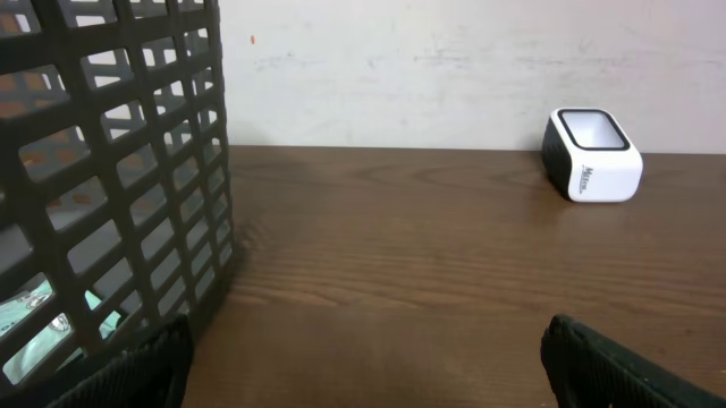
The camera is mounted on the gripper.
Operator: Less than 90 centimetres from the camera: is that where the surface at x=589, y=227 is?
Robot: yep
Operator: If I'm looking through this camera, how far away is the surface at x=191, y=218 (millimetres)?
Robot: The surface at x=191, y=218 lies at roughly 240 millimetres from the camera.
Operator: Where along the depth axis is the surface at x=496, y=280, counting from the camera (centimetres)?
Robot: Relative to the camera, the surface at x=496, y=280 sits at a depth of 35.2 centimetres.
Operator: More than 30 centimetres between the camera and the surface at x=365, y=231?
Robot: yep
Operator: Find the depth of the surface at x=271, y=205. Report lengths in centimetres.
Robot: Seen from the camera, the surface at x=271, y=205 lies at a depth of 46.7 centimetres.
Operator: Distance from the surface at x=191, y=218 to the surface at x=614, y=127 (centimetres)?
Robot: The distance separating the surface at x=614, y=127 and the surface at x=191, y=218 is roughly 51.2 centimetres.
